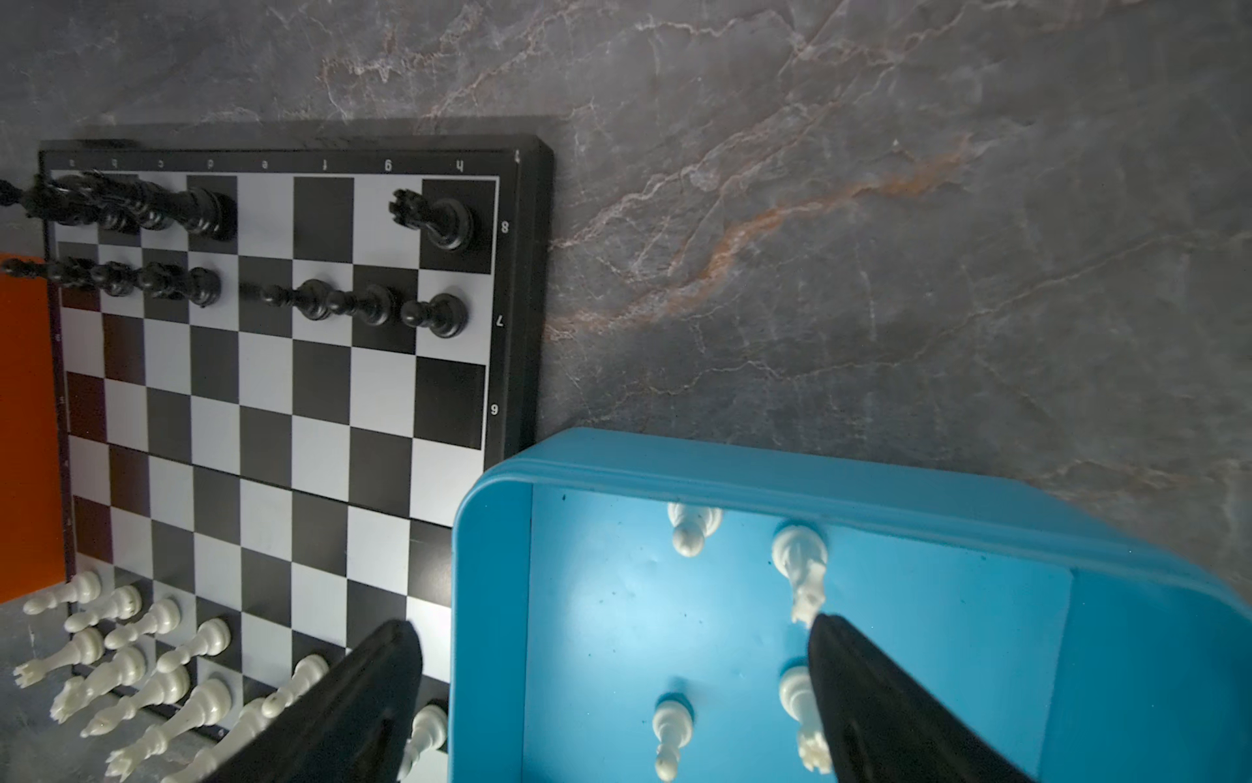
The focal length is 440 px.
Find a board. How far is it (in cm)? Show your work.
Location: (276, 447)
Opposite edges: (295, 151), (303, 656)
Apparent span = sqrt((303 - 295)^2 + (656 - 151)^2) = 505 px
Physical span: about 21.1 cm
Distance = focal length * physical span / apparent span = 440 * 21.1 / 505 = 18.4 cm
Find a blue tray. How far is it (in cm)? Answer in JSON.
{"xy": [1080, 643], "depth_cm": 13.1}
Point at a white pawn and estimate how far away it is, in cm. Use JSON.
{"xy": [206, 708], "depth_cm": 21.4}
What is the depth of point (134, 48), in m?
0.222
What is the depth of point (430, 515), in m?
0.180
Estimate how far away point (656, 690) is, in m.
0.176
